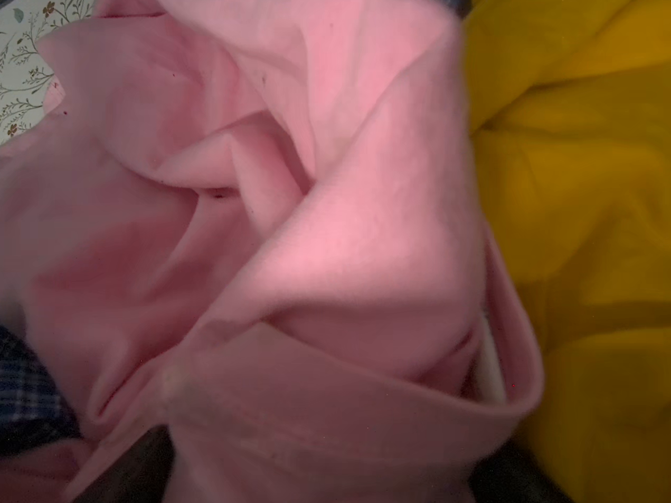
Q1. Checking: how far is the yellow garment near column 658, row 209 from my camera right now, in centimetres? A rough figure will do.
A1. 9 cm.

Q2. Does the point at column 257, row 159 appear deeper in the image than the point at column 111, row 57?
A2. No.

Q3. Which has the larger distance to the camera, the pink garment near column 274, row 181 or the point at column 376, row 150?
A3. The pink garment near column 274, row 181.

